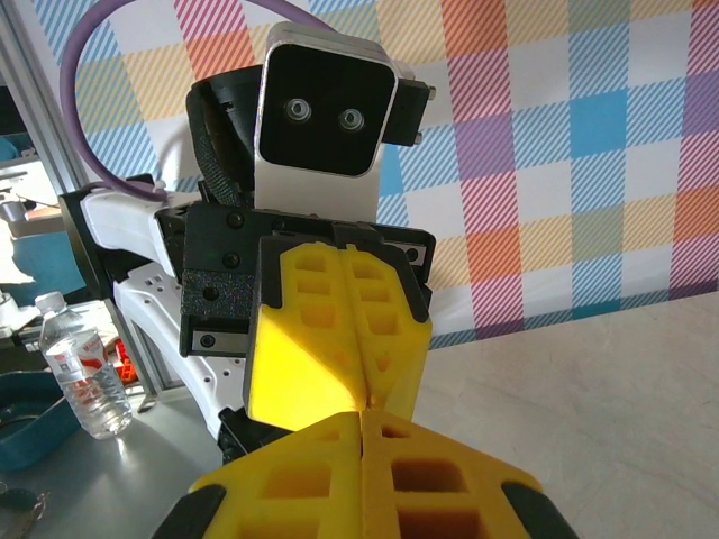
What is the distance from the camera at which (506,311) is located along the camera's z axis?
0.767 metres

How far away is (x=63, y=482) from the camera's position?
586 mm

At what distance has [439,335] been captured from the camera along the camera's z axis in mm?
774

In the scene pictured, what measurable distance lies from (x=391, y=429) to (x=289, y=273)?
0.202ft

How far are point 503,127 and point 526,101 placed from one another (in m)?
0.047

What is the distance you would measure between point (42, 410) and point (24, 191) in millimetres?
398

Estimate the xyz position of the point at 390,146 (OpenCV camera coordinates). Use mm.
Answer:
(53, -184, 651)

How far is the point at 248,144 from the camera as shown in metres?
0.218

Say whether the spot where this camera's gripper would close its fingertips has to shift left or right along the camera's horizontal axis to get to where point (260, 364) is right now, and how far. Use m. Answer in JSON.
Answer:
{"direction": "left", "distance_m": 0.026}

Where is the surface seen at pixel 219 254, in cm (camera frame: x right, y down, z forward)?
(-5.0, -0.6, 16.2)

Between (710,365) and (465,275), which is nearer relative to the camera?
(710,365)

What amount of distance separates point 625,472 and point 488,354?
25.3cm

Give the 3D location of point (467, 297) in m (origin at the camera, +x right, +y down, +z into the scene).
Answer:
(0.193, 0.044, 0.752)

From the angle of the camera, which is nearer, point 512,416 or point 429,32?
point 512,416

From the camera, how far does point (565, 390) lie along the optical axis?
57.0cm

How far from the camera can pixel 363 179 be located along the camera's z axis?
0.168 meters

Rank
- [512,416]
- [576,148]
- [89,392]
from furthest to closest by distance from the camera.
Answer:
[576,148], [89,392], [512,416]

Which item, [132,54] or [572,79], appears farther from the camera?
[572,79]

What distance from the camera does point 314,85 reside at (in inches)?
5.61

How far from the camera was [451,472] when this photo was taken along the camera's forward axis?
70 millimetres

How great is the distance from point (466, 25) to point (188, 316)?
598mm

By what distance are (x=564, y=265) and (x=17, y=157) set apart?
38.61 inches

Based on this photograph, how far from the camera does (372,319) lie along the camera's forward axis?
0.410ft

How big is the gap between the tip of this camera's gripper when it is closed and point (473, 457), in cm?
2.9

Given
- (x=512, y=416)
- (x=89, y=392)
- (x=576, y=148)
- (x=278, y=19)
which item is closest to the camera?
(x=512, y=416)

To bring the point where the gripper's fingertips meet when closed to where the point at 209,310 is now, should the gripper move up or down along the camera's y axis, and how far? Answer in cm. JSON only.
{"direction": "up", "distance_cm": 2.0}

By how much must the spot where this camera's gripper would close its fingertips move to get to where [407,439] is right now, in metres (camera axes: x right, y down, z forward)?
(0.008, -0.006, -0.016)
